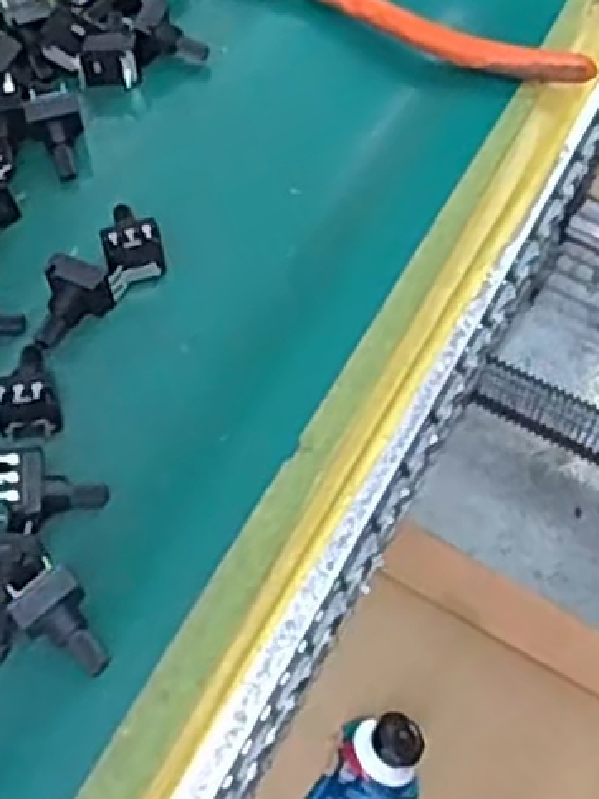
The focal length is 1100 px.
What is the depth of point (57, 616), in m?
0.264
